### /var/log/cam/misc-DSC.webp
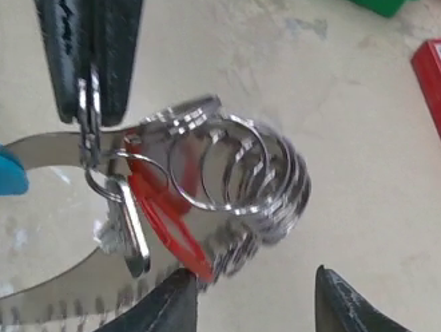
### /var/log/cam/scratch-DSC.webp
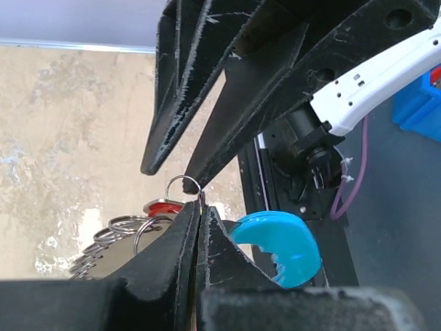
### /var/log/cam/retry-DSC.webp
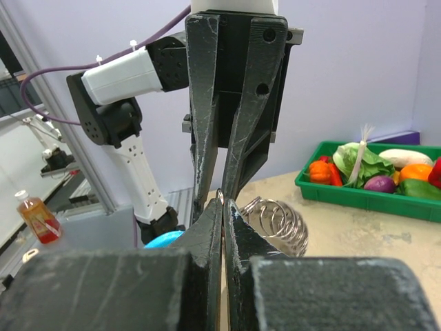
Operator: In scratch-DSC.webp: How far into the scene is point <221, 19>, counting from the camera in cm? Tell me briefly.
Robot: Roughly 11.9 cm from the viewpoint.
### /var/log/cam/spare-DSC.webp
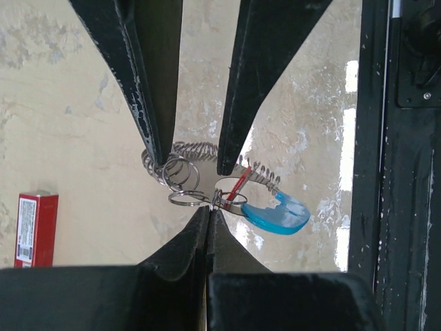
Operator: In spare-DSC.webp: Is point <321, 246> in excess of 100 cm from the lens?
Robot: No
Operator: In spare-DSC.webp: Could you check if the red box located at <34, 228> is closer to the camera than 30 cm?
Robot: No
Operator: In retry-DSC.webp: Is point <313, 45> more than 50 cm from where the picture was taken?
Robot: Yes
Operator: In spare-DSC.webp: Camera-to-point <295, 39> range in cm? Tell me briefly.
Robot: Looks like 6.1 cm.
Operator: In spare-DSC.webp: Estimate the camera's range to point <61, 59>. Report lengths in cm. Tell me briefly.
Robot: Estimated at 52.3 cm.
